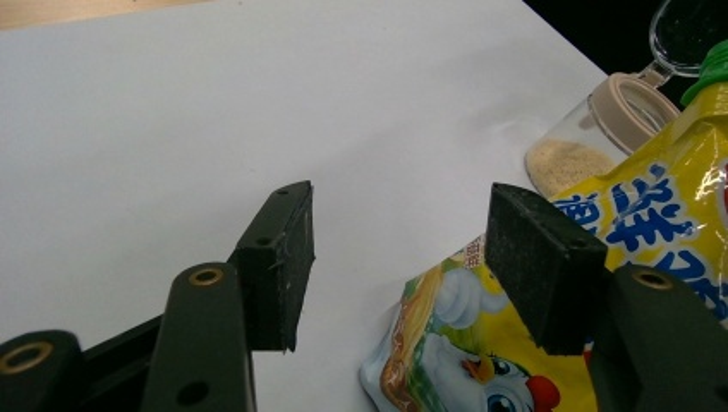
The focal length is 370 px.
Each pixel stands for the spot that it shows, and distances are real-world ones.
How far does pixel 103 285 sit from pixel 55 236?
0.036 m

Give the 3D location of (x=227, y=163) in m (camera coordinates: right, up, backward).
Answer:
(-0.088, 0.027, -0.239)

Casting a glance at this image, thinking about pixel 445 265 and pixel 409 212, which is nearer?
pixel 445 265

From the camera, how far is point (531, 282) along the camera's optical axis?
0.083m

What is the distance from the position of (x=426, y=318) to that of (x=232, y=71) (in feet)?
0.751

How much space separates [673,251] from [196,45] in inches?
12.21

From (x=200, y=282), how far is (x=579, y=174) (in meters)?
0.319

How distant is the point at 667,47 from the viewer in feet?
0.970

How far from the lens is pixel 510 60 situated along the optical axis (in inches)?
17.35

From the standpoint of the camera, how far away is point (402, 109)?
32.8cm

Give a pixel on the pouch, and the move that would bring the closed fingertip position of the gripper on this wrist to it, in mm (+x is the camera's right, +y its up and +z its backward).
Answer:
[653,213], offset (79, 0, -2)

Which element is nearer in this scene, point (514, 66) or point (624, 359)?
point (624, 359)

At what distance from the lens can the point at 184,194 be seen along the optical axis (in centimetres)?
21.8

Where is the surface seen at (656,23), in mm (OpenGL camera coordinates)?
(227, 143, -288)

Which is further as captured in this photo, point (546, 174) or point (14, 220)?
point (546, 174)

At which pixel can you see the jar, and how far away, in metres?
(586,145), 0.293 metres

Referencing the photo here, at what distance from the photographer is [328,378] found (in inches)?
7.64

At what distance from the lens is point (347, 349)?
0.674ft

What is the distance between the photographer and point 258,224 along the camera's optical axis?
0.084 m
